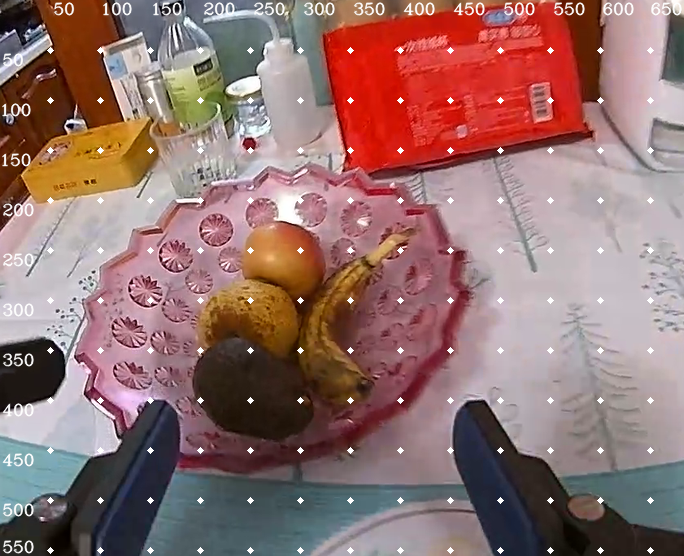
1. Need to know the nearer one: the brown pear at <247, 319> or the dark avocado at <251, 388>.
The dark avocado is closest.
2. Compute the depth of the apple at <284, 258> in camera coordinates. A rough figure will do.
Depth: 36 cm.
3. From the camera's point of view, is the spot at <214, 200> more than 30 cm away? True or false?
True
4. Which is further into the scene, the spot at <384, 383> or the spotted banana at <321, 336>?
I think the spotted banana at <321, 336>.
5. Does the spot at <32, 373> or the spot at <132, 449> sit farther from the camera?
The spot at <32, 373> is the more distant one.
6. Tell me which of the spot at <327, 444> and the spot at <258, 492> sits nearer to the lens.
The spot at <327, 444> is nearer.
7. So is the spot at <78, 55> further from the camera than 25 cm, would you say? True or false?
True
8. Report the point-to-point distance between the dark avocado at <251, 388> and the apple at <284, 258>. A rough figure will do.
~11 cm
